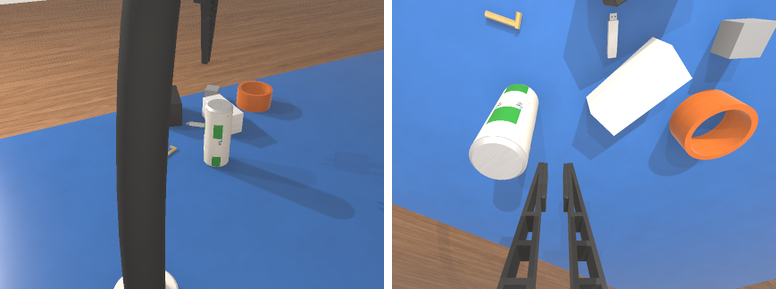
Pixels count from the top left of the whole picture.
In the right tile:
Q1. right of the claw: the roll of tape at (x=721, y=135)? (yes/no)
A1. yes

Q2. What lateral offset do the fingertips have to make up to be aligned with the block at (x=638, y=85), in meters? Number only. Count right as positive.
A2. 0.091

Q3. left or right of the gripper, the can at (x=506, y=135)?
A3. left

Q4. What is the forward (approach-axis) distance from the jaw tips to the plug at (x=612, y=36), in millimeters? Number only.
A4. 187

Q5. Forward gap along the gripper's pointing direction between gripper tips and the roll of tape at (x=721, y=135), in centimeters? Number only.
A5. 16.9

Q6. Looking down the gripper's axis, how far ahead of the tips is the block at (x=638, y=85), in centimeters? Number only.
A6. 13.9

